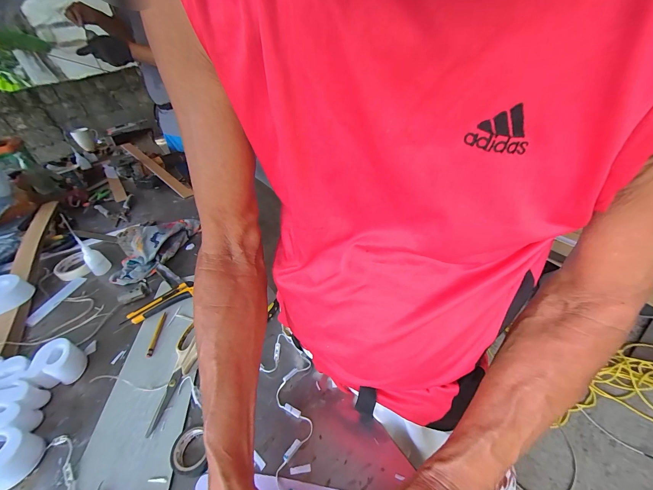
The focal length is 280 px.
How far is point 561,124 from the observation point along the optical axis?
0.14 meters

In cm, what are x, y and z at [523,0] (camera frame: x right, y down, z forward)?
(8.3, -10.3, 11.7)

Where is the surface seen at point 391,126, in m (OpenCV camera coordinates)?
(0.038, -0.070, 0.165)

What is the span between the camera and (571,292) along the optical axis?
0.873ft

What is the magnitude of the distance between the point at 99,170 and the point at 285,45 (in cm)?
158.5

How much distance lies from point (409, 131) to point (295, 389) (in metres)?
0.40

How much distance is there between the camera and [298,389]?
16.84 inches

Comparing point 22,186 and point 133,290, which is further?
point 22,186

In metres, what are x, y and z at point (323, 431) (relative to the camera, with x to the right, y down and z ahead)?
(-0.004, 0.252, 0.376)

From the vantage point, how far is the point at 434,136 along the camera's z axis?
161 mm

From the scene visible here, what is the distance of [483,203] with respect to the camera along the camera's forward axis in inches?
7.10

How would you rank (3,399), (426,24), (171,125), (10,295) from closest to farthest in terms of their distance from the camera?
(426,24) → (3,399) → (10,295) → (171,125)

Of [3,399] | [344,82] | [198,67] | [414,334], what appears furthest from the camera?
[3,399]

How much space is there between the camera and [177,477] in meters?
0.35

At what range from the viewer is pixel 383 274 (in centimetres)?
25.6

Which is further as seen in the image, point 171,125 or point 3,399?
point 171,125

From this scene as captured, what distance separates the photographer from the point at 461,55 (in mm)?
132

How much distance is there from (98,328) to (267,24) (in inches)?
26.44

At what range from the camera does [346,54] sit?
152 millimetres

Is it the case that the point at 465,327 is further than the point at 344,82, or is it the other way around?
the point at 465,327

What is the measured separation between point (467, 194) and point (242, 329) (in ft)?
0.82

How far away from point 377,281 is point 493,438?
0.589ft

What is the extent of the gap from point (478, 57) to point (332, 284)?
0.20 meters
